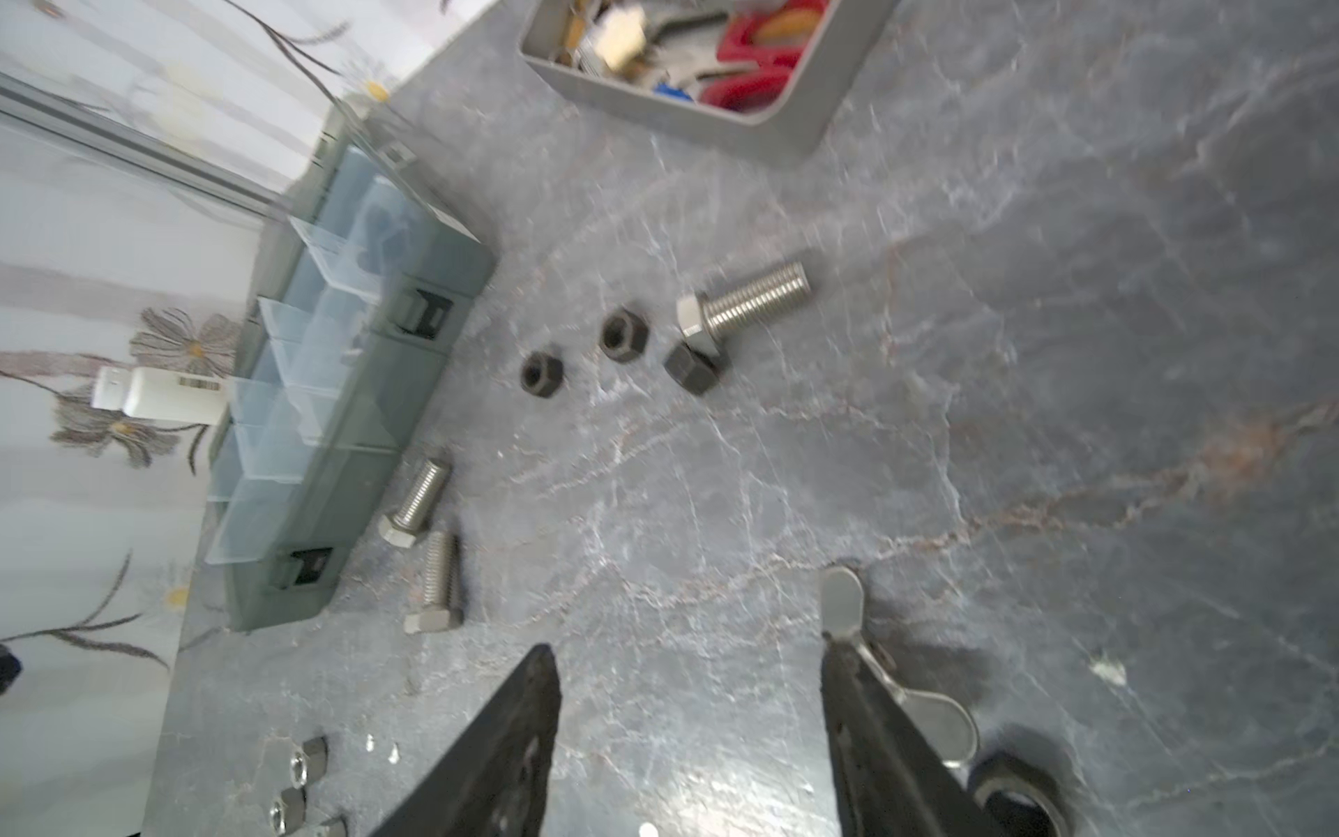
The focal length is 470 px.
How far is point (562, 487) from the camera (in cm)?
23.7
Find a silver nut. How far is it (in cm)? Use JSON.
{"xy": [309, 757], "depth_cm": 31.2}
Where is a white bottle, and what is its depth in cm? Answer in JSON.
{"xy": [150, 393], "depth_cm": 48.5}
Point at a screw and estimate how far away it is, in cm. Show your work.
Position in the image: (708, 318)
Edge pixels: (682, 332), (809, 291)
Size in the image = √((809 − 682)² + (332 − 291)²) = 133 px
Real size ≈ 4.9 cm
Depth = focal length × real size ÷ size in the image = 470 × 4.9 ÷ 133 = 17.3 cm
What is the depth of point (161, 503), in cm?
57.2
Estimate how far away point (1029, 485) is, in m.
0.134
